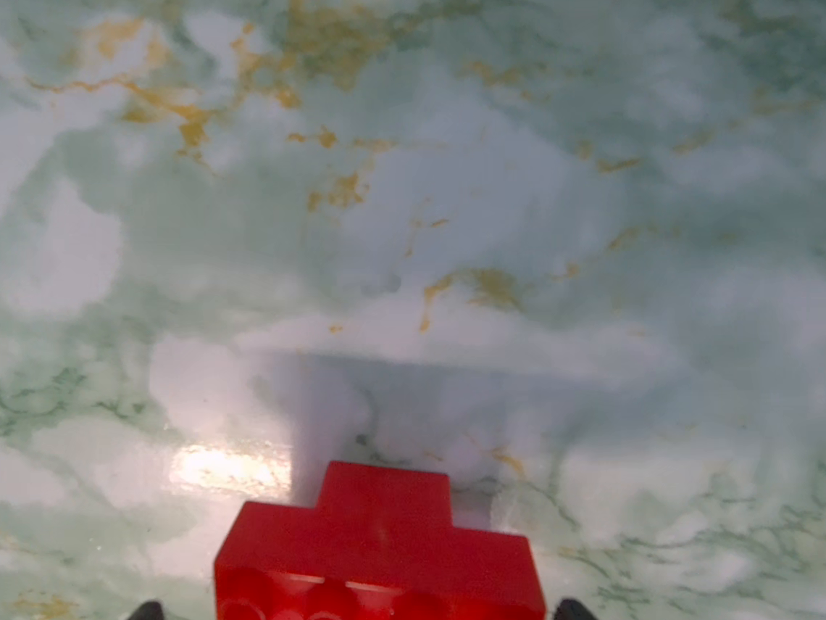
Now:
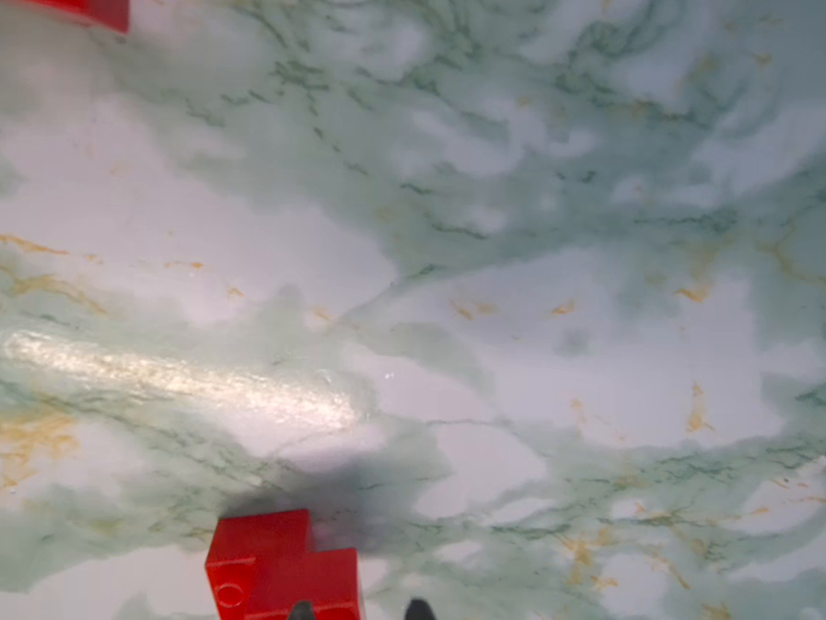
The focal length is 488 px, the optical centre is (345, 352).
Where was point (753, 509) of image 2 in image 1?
out of view
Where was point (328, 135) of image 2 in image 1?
out of view
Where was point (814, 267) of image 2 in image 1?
out of view
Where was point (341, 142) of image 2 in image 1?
out of view
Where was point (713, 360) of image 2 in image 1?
out of view
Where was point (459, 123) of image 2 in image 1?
out of view
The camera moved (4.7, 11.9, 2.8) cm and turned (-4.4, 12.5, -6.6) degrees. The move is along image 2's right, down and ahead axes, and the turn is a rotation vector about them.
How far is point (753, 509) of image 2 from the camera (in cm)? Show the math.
Same point in image 1: out of view, so can't triangulate
Estimated depth ≈ 17.2 cm
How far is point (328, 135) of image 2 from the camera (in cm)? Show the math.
Same point in image 1: out of view, so can't triangulate
Estimated depth ≈ 12.3 cm
